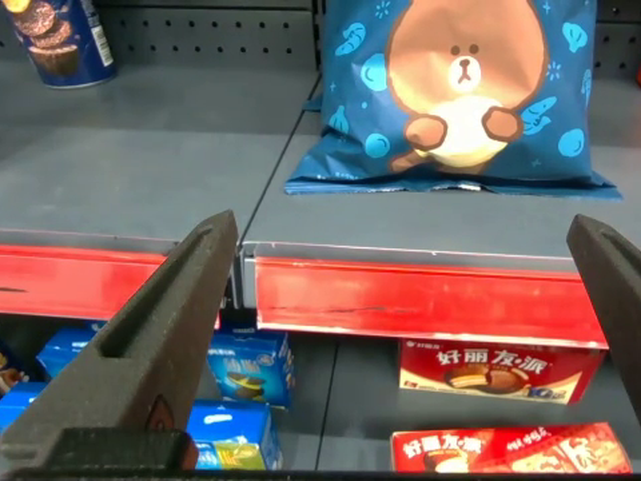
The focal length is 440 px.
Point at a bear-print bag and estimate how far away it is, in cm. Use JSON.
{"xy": [458, 79], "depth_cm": 23.7}
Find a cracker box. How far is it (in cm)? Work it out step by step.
Position in the image: (534, 373)
Edge pixels: (401, 363), (592, 377)
Span in the image = sqrt((592 - 401)^2 + (377 - 363)^2) = 192 px
Physical span: about 24.7 cm
Distance from the camera = focal length * physical span / span in the image = 440 * 24.7 / 192 = 56.6 cm
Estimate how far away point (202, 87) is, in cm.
42.8
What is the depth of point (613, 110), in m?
0.40
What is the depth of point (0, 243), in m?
0.26
